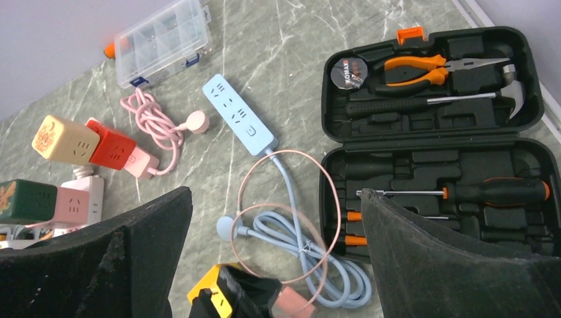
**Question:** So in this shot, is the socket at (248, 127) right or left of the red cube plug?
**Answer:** Right

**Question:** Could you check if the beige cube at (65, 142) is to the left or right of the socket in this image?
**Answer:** Left

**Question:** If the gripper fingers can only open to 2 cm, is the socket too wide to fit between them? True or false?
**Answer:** True

